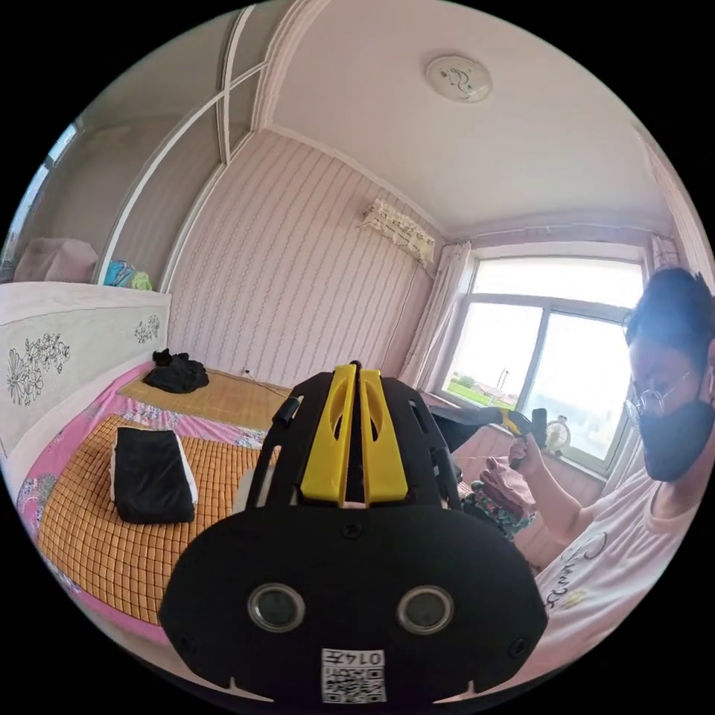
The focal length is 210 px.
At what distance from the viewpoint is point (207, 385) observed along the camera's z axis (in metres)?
1.299

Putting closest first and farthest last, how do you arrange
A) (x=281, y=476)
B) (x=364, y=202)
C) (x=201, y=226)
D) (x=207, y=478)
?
(x=281, y=476)
(x=207, y=478)
(x=201, y=226)
(x=364, y=202)

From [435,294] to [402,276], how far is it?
1.716 ft

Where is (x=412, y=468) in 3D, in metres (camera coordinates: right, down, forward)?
(0.018, 0.036, 0.066)

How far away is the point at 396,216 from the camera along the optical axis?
1995mm

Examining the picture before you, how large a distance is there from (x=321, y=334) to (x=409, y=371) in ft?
3.773

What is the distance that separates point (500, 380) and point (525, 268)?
4.618ft

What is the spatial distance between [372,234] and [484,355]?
1.860m

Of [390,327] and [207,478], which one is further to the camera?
[390,327]

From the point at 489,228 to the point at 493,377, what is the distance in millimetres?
1885

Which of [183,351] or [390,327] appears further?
[390,327]

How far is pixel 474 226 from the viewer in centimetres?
217.3

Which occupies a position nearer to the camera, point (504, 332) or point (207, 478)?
point (207, 478)

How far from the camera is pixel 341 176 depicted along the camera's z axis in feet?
5.458

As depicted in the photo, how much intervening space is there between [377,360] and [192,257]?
2133mm

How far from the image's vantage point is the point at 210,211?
47.34 inches

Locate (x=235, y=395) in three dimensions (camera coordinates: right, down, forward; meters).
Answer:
(-0.912, 0.225, 1.372)

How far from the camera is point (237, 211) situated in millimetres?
1326

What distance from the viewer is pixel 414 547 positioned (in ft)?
0.134

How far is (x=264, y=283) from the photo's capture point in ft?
5.352

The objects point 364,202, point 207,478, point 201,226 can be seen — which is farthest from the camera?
point 364,202

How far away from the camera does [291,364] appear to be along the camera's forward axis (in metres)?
1.924

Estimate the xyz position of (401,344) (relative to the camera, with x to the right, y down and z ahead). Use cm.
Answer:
(51.8, -25.5, 254.0)
